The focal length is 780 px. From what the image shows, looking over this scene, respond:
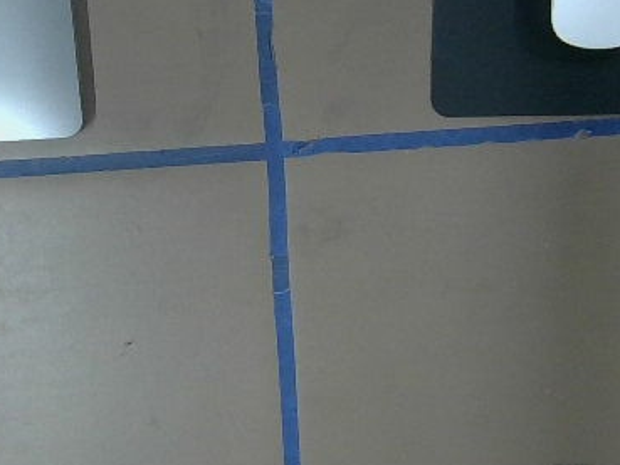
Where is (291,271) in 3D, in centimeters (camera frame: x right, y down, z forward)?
(-1.1, 2.3, 46.2)

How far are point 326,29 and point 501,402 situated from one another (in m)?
0.250

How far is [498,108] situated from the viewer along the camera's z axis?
45.2 centimetres

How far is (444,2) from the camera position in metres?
0.436

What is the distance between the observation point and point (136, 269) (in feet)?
1.491

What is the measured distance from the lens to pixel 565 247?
1.551ft

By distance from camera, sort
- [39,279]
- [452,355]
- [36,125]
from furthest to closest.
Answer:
[452,355]
[39,279]
[36,125]

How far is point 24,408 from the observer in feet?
1.532

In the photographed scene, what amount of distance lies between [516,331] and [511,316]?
0.010 meters

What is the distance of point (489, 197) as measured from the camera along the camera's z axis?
1.518 feet

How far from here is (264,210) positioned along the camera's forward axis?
0.453 m

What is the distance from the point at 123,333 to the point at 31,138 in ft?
0.417

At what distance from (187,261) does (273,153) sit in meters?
0.081

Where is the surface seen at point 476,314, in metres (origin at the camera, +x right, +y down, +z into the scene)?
(0.100, 0.049, 0.478)

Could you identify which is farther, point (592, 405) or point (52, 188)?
point (592, 405)

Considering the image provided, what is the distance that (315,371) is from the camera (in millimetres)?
477

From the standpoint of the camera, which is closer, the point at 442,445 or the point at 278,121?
the point at 278,121

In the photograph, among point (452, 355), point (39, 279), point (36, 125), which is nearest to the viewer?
point (36, 125)

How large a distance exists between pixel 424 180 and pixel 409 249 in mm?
42

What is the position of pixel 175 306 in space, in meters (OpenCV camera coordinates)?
(-0.080, 0.044, 0.461)

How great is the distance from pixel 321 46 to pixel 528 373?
0.235 m

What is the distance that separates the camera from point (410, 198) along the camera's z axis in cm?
45.9
